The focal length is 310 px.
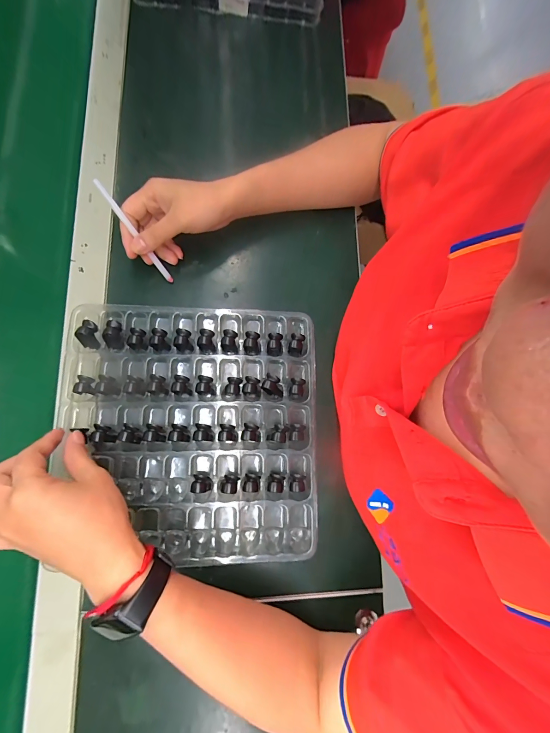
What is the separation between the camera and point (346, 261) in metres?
0.399

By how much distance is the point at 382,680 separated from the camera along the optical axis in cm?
21.2

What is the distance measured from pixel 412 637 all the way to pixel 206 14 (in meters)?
0.765

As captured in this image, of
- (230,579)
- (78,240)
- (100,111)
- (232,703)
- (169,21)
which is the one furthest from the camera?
(169,21)

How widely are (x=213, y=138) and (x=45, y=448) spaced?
19.88 inches

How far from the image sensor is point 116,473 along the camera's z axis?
0.308 metres

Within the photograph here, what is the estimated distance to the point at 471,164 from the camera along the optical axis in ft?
0.701

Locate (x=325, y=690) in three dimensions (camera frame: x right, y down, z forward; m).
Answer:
(0.039, 0.251, 0.243)

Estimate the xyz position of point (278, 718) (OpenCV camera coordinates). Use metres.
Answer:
(0.003, 0.267, 0.237)

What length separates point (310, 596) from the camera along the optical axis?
1.057 feet

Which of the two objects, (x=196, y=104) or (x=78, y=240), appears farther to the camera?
(x=196, y=104)

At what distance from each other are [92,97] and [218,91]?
0.182 metres

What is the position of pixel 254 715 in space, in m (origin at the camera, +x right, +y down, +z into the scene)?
(-0.016, 0.264, 0.237)

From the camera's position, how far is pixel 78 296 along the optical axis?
1.164 feet

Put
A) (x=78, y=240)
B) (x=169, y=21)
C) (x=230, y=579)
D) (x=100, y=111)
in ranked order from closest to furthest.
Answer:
1. (x=230, y=579)
2. (x=78, y=240)
3. (x=100, y=111)
4. (x=169, y=21)

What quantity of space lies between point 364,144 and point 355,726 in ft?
1.687

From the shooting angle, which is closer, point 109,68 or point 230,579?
point 230,579

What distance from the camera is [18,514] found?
210 mm

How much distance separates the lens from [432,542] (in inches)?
8.54

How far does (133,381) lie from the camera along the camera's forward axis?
1.027 feet

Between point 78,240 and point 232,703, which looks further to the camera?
point 78,240

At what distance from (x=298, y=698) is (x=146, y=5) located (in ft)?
2.661
